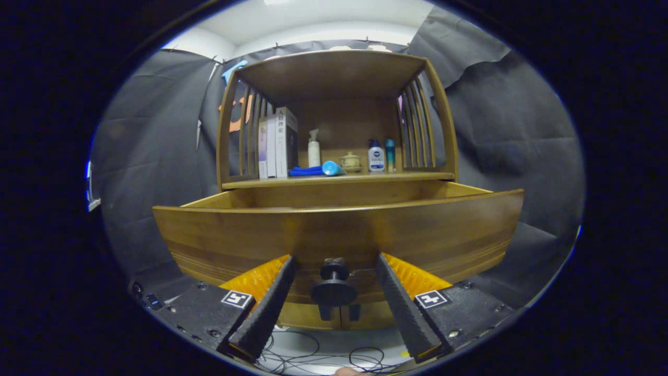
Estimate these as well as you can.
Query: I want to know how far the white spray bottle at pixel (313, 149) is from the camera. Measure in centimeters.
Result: ~61.3 cm
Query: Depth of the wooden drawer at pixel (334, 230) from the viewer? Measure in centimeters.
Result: ~13.5 cm
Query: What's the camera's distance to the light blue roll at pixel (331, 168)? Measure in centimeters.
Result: ~34.5 cm
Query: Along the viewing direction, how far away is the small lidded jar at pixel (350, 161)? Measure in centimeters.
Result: ~58.0 cm
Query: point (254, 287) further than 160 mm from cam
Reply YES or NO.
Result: NO
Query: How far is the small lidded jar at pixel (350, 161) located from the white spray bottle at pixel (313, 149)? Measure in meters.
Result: ~0.152 m
